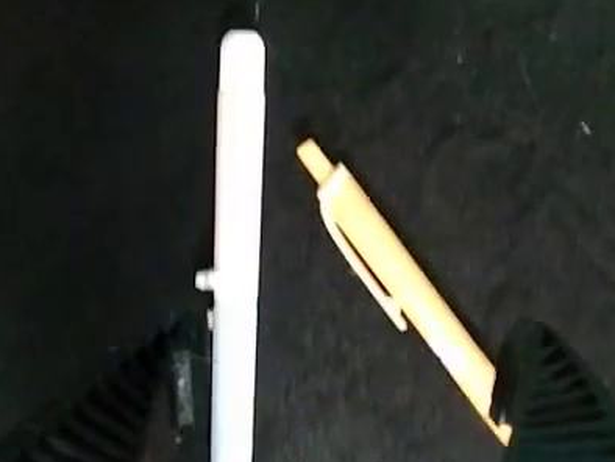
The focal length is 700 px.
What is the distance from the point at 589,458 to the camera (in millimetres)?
94

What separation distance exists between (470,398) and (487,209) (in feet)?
0.186

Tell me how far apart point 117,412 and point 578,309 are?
14.9cm

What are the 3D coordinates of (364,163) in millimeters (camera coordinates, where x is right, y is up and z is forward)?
(16, 19, 195)

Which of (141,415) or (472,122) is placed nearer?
(141,415)

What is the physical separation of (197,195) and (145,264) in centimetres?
2.5

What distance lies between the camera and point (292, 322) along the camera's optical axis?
20.4cm

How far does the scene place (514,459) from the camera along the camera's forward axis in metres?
0.094

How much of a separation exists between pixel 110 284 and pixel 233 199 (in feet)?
0.148

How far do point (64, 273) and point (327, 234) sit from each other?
76 millimetres

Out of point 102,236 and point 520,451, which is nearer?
point 520,451

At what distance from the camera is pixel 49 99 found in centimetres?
18.6

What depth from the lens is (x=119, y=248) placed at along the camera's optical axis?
0.196 metres

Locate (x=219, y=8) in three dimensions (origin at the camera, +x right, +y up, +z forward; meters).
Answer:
(-0.023, 0.059, 0.185)

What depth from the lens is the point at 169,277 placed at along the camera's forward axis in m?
0.199

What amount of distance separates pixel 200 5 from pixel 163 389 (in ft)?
0.361

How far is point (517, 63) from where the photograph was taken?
0.193 meters

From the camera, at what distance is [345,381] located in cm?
20.9

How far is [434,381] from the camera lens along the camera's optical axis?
0.691 feet

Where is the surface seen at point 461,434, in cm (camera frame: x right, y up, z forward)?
(4.6, -6.1, 21.5)
